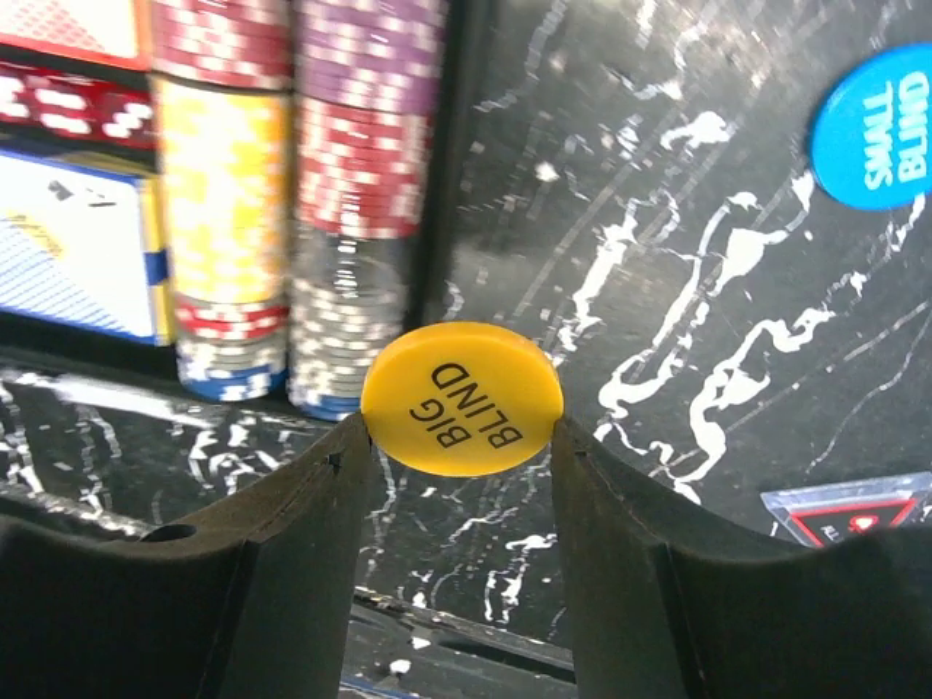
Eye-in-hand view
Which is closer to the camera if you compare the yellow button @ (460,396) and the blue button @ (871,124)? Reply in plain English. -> Comparing the yellow button @ (460,396) and the blue button @ (871,124), the smaller distance from the camera belongs to the yellow button.
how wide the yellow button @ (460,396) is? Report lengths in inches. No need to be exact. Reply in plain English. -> A grasp on the yellow button @ (460,396) requires a jaw opening of about 2 in.
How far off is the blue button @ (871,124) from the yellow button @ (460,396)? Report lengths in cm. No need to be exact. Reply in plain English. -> The 3D distance between the yellow button @ (460,396) and the blue button @ (871,124) comes to 16 cm.
